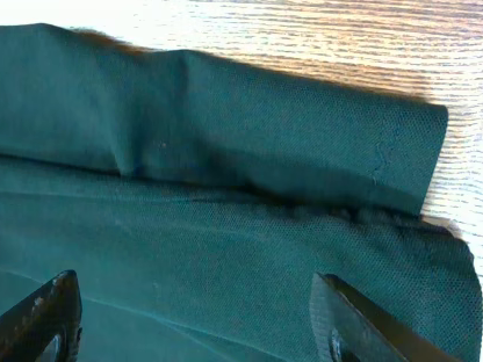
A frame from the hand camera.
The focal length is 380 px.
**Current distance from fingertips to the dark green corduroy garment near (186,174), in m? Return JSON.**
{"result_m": 0.086}

